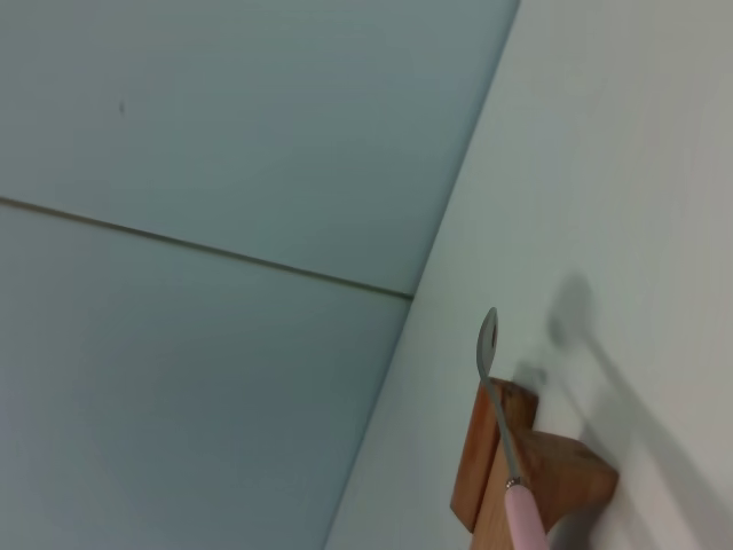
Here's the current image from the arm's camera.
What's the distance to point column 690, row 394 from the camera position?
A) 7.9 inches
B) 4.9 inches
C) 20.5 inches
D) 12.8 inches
A
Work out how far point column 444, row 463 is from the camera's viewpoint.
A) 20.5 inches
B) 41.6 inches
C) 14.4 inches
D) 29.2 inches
C
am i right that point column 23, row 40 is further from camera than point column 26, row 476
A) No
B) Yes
A
